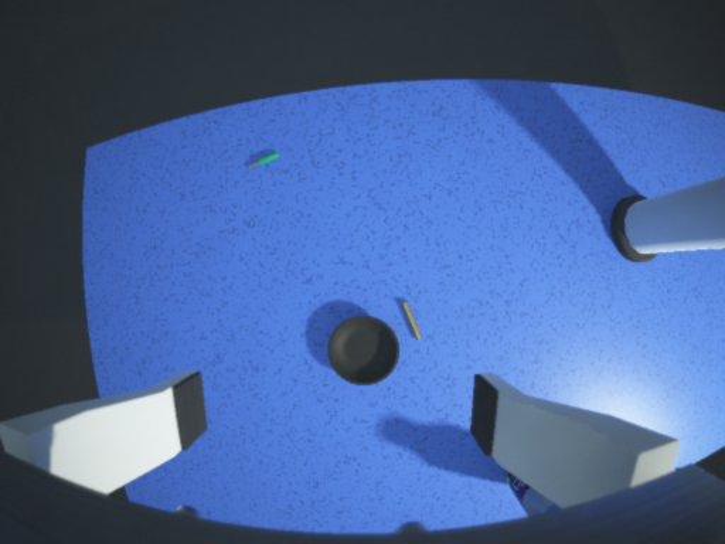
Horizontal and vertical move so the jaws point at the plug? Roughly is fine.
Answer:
About 4 inches left and 7 inches up.
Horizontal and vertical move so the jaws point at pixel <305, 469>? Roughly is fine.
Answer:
About 2 inches left and 8 inches down.
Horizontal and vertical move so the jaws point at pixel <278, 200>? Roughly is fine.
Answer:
About 3 inches left and 5 inches up.
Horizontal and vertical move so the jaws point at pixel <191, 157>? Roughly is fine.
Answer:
About 8 inches left and 8 inches up.
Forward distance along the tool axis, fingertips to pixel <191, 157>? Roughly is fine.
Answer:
Roughly 12 inches ahead of the tips.
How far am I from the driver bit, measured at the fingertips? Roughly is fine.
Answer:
My estimate: 11 inches.
